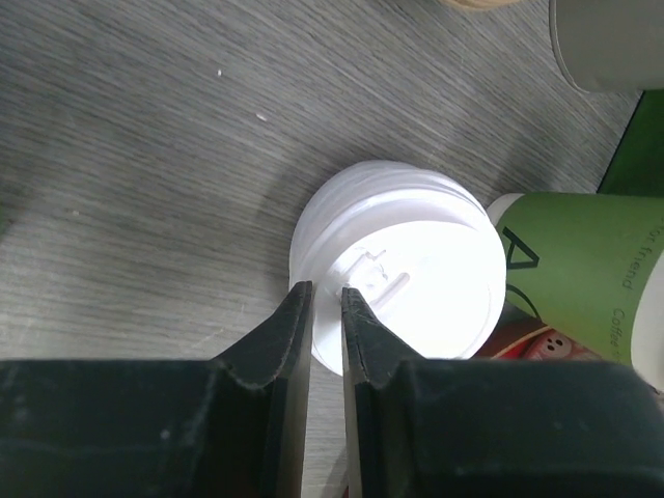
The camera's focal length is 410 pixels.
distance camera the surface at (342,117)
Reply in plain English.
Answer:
The picture puts the surface at (342,117) at a depth of 17.6 centimeters.
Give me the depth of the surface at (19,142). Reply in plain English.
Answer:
The surface at (19,142) has a depth from the camera of 12.5 centimeters.
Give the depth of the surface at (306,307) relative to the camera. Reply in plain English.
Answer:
The camera depth at the surface at (306,307) is 12.1 centimeters.
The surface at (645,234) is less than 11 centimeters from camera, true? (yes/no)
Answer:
no
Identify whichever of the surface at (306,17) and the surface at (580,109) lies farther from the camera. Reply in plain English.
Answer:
Comparing the surface at (580,109) and the surface at (306,17), the more distant object is the surface at (580,109).
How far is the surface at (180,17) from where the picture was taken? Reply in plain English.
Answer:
The estimated depth of the surface at (180,17) from the camera is 13.6 centimeters.
